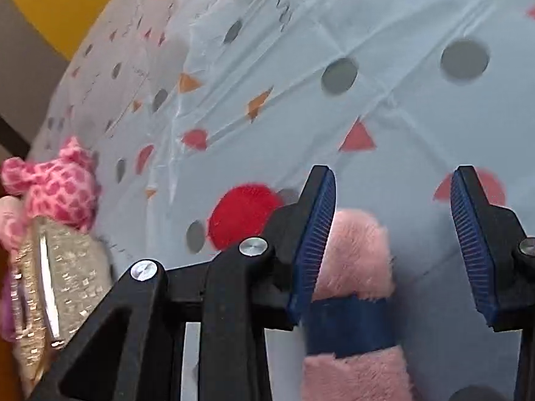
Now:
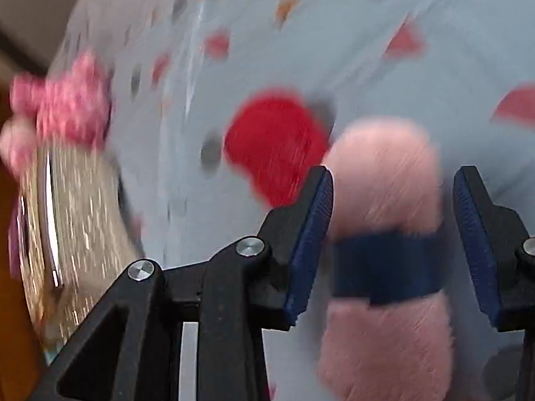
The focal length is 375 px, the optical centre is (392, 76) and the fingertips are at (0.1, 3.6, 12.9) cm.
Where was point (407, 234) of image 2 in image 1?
[365, 298]
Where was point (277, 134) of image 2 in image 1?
[252, 223]
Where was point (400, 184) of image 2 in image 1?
[356, 257]
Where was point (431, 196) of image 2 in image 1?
[383, 267]
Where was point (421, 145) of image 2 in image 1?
[373, 225]
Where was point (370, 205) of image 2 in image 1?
[332, 275]
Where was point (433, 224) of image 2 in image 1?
[386, 289]
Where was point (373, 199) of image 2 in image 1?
[334, 269]
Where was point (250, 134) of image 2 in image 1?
[229, 223]
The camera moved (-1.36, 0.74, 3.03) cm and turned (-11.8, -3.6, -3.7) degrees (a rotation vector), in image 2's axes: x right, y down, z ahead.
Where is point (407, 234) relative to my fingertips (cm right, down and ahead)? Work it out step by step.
Same point in image 1: (365, 298)
Lens distortion: too large to triangulate
Depth ~ 13.1 cm
Right of the camera ~ 0.6 cm
Down from the camera ~ 5.9 cm
From the fingertips = (right, down, depth) - fingertips = (0.6, 5.9, 13.1) - (0.1, 3.6, 12.9) = (0.5, 2.3, 0.2) cm
Between the fingers? no
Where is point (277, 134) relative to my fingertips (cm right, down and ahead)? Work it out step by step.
Same point in image 1: (252, 223)
Lens distortion: too large to triangulate
Depth ~ 17.7 cm
Right of the camera ~ -5.7 cm
Down from the camera ~ 2.9 cm
From the fingertips = (right, down, depth) - fingertips = (-5.7, 2.9, 17.7) - (0.1, 3.6, 12.9) = (-5.8, -0.7, 4.8) cm
Between the fingers? no
